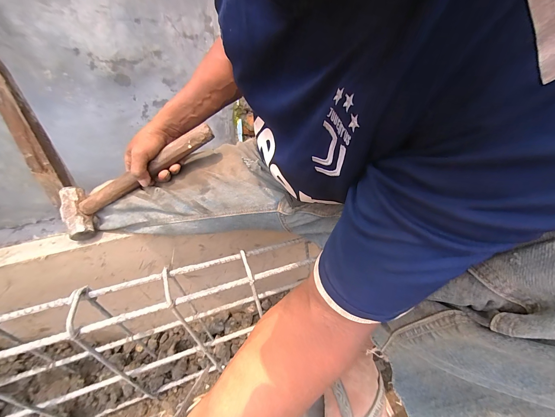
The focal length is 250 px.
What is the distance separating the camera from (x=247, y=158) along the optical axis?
0.440 m

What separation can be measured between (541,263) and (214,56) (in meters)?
0.490

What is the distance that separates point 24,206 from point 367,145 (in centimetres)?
160.1

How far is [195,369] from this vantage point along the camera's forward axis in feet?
2.013

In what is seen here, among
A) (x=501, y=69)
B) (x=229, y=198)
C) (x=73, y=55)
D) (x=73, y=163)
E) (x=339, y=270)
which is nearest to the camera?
(x=501, y=69)

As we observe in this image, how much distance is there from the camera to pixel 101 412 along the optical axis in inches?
21.39

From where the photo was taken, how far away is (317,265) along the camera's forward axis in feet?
0.737

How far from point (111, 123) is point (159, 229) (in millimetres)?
972

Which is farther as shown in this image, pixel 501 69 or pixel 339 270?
pixel 339 270

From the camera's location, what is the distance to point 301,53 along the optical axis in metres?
0.182

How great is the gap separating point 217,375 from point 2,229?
4.317 feet

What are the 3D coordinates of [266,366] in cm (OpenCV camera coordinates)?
(-0.9, 13.3, 21.1)

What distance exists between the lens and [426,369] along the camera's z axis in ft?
0.810

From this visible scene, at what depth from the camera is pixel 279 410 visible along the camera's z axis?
0.197 meters

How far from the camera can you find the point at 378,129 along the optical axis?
139 millimetres

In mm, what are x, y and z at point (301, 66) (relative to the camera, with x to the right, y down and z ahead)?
(18, -107, 189)

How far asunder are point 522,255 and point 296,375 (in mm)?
173

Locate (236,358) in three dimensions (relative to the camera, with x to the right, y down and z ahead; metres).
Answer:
(-0.037, 0.135, 0.225)

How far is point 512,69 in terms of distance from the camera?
0.289ft

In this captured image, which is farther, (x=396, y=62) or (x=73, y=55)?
(x=73, y=55)

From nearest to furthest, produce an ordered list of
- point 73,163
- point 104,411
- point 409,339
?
point 409,339 → point 104,411 → point 73,163

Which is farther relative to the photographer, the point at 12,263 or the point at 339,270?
the point at 12,263

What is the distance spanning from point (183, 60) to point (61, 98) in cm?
48.7
